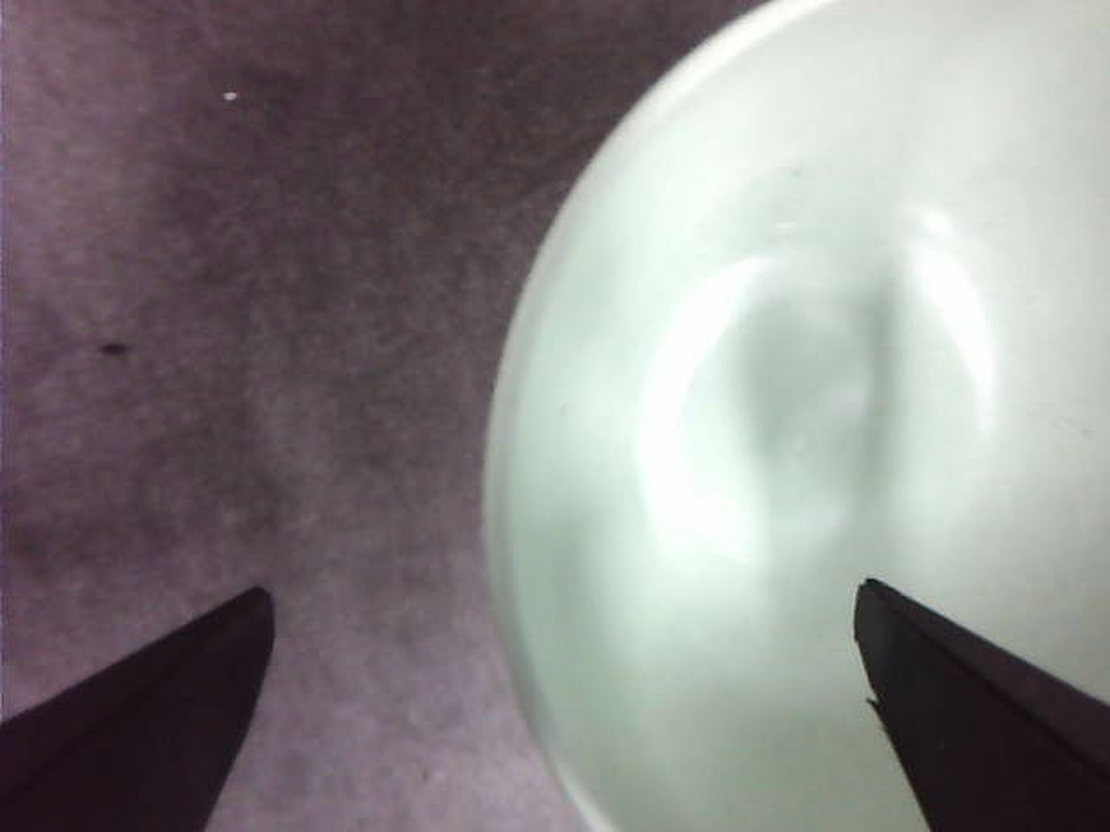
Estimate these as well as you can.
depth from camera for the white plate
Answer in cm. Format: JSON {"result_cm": 15.4}
